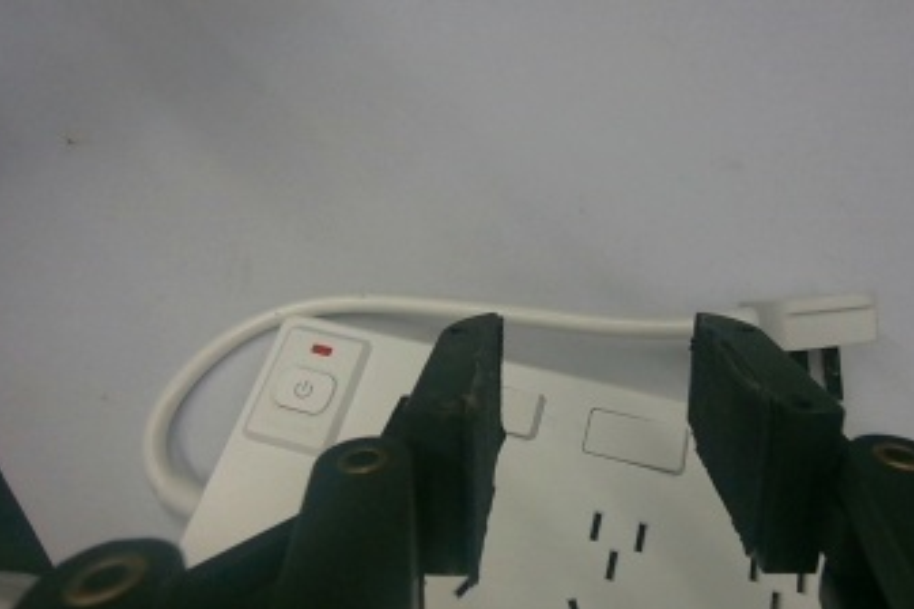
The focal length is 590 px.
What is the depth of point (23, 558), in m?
0.192
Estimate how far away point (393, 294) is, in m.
0.217
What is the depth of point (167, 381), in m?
0.215
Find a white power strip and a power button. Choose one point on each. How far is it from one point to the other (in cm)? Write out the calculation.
White power strip: at (616, 566), depth ≈ 16.2 cm
Power button: at (303, 390), depth ≈ 18.5 cm
Offset in the image plane ≈ 10.6 cm
Depth offset = 18.5 − 16.2 = 2.3 cm
Straight-line distance = √(offset in the image plane² + depth offset²) = √(10.6² + 2.3²) = 10.8 cm
